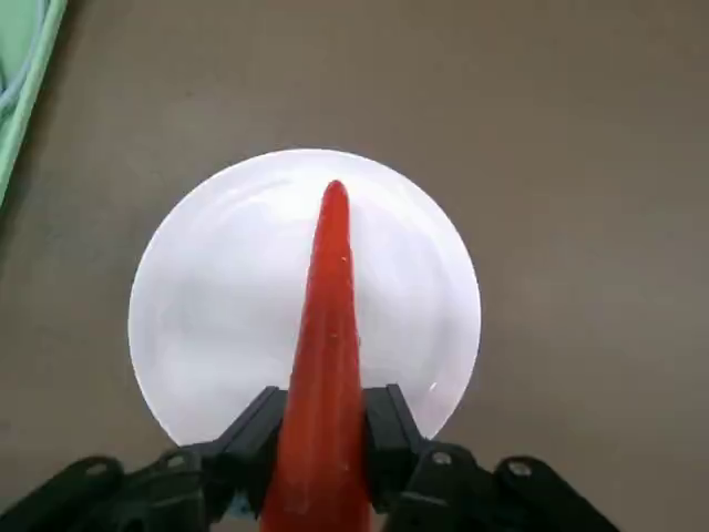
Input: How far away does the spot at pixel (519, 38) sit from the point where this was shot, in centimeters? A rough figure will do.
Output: 25
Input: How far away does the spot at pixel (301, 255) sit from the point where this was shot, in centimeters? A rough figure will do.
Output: 23
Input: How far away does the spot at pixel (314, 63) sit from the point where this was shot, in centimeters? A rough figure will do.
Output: 23
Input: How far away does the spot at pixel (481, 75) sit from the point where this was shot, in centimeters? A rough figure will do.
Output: 25
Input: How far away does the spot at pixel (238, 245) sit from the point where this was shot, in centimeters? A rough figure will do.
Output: 23
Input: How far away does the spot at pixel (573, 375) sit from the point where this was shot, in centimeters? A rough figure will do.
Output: 27
